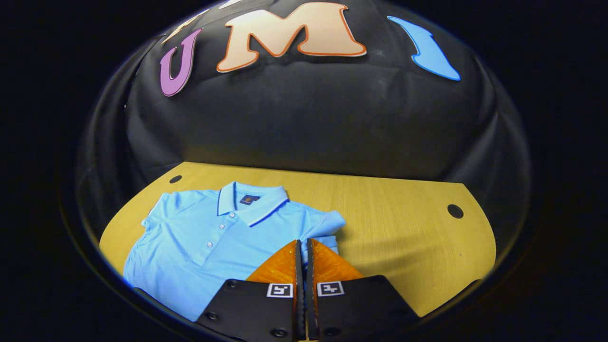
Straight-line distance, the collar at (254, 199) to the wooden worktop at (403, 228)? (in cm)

31.9 cm

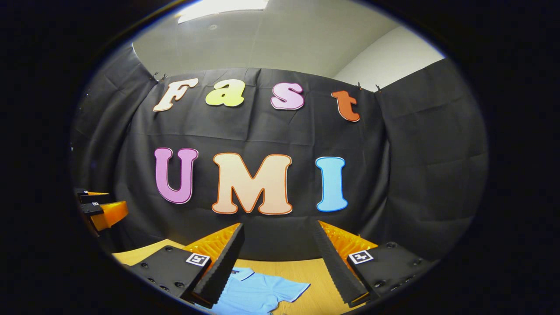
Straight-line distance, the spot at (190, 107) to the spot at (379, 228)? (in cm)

142.9 cm

